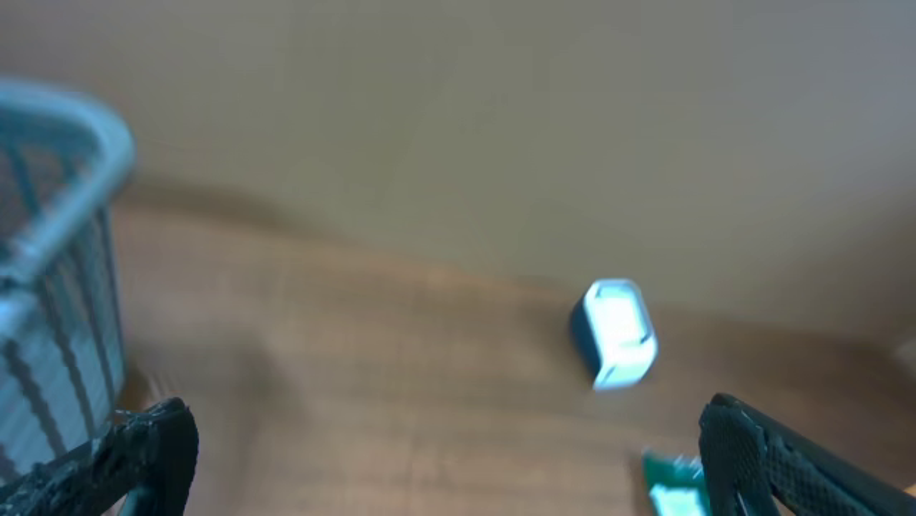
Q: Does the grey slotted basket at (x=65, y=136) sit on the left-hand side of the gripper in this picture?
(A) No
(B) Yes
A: (B) Yes
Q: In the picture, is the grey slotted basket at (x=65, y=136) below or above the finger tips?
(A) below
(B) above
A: (B) above
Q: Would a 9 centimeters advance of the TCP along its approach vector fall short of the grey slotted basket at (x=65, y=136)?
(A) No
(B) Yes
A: (B) Yes
